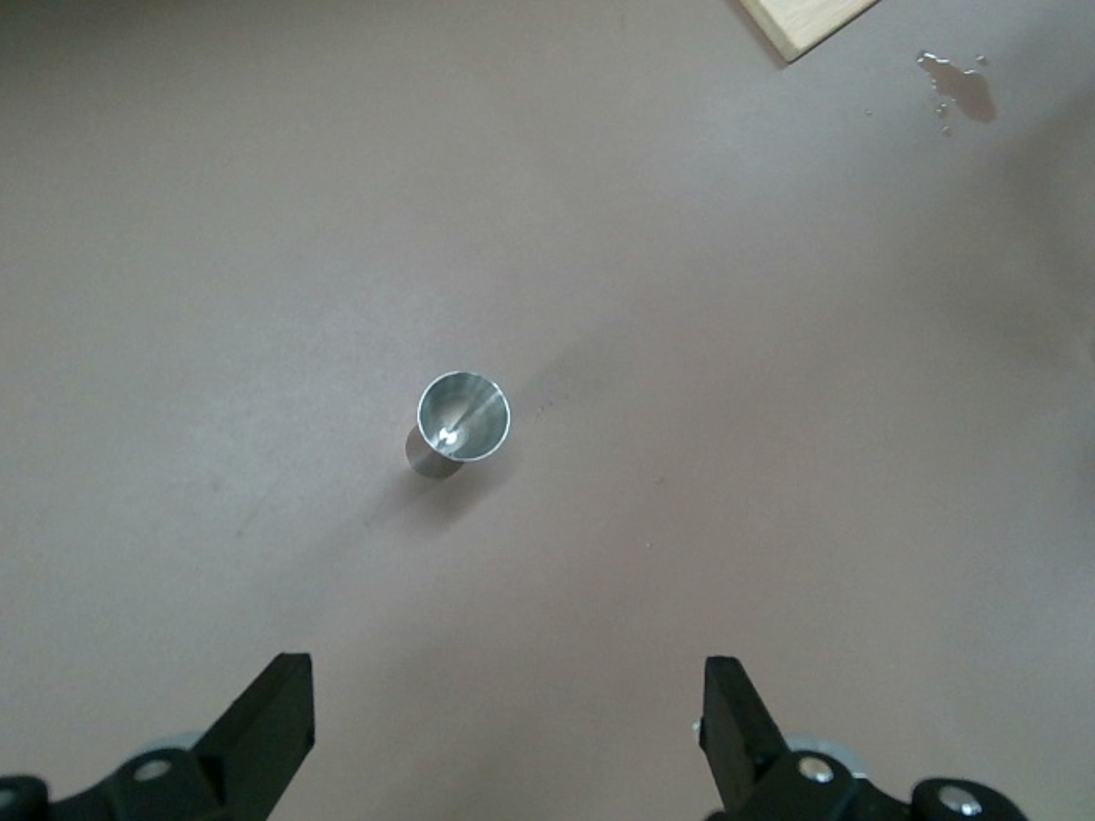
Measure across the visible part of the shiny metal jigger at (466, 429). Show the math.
Physical span: about 4.7 cm
Opposite edges: (417, 413), (502, 441)
Apparent span = sqrt((502 - 417)^2 + (441 - 413)^2) = 89 px
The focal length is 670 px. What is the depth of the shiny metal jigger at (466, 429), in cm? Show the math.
Distance = focal length * physical span / apparent span = 670 * 4.7 / 89 = 35.4 cm
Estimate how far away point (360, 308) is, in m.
0.46
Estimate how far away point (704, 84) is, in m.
0.58
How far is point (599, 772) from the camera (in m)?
0.45
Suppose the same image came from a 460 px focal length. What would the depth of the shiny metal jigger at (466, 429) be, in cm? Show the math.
Distance = focal length * physical span / apparent span = 460 * 4.7 / 89 = 24.3 cm
